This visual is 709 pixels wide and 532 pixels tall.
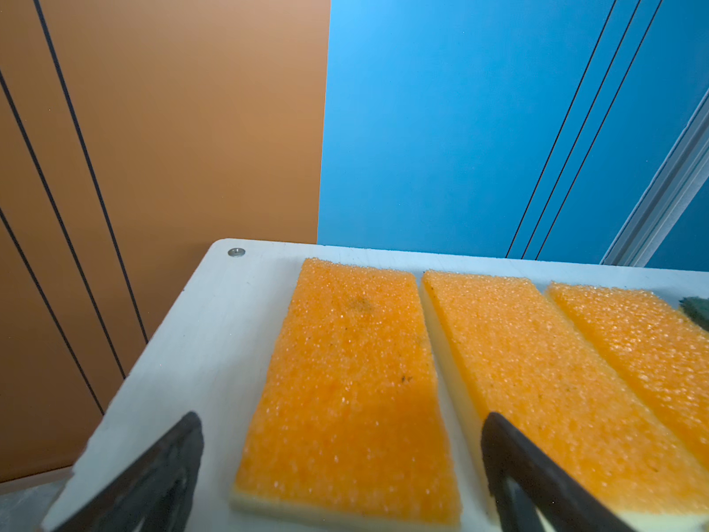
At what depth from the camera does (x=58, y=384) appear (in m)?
0.338

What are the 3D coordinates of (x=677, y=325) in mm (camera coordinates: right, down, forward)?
(176, 30, 170)

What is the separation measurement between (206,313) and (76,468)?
76 millimetres

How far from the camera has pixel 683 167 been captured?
490mm

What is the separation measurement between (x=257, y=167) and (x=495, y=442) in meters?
0.279

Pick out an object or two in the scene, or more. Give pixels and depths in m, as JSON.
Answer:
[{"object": "shelf", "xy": [213, 331], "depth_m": 0.151}, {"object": "end sponge", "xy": [343, 368], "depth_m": 0.119}]

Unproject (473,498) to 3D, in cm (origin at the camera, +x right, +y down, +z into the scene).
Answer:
(4.1, 7.6, 10.7)

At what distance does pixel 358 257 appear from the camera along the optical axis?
0.744 ft

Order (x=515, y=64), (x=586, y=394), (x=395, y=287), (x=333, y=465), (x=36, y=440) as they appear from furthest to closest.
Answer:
(x=36, y=440), (x=515, y=64), (x=395, y=287), (x=586, y=394), (x=333, y=465)

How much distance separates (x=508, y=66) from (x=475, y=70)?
0.042m

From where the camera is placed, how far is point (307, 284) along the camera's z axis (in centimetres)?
16.0

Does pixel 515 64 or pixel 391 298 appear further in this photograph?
pixel 515 64

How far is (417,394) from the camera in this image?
0.114 m

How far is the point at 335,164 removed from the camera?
31.7 centimetres

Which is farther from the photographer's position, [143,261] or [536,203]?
[536,203]

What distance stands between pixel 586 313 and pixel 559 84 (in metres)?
0.320

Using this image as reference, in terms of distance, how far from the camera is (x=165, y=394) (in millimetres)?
121

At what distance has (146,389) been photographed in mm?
121
